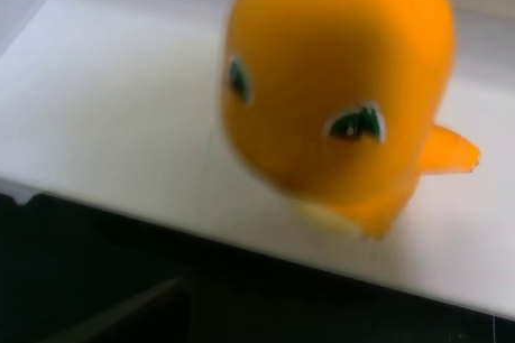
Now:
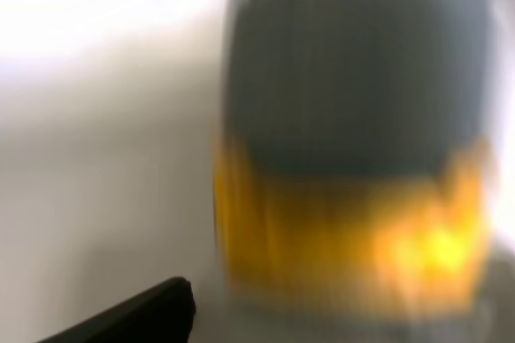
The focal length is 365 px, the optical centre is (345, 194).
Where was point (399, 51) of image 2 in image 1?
out of view
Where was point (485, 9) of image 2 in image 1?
out of view
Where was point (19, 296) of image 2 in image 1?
[508, 247]
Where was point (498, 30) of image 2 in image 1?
out of view
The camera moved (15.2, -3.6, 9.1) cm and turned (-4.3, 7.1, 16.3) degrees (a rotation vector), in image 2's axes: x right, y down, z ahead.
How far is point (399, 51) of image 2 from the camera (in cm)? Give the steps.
In image 1: out of view, so can't triangulate
Estimated depth ≈ 13.0 cm
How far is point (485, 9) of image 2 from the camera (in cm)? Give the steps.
In image 1: out of view, so can't triangulate
Estimated depth ≈ 13.6 cm
